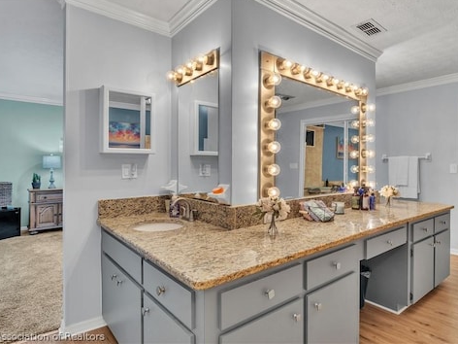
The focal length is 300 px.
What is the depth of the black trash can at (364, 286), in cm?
244.9
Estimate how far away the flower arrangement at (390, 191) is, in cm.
288.5
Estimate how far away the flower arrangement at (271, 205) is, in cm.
174.5
